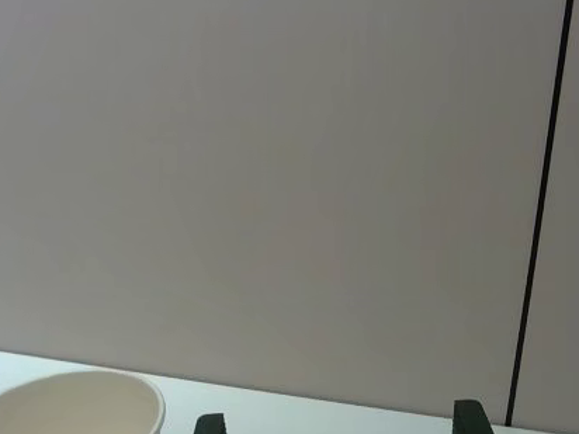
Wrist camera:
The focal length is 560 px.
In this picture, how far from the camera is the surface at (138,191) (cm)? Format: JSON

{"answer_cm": 45.2}

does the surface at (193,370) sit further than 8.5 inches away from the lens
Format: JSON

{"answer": true}

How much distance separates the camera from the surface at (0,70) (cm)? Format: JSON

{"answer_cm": 46.4}

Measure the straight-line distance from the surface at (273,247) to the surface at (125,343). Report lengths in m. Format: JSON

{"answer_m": 0.178}

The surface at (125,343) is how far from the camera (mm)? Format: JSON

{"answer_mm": 501}

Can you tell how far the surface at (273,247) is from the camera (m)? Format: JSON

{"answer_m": 0.428}

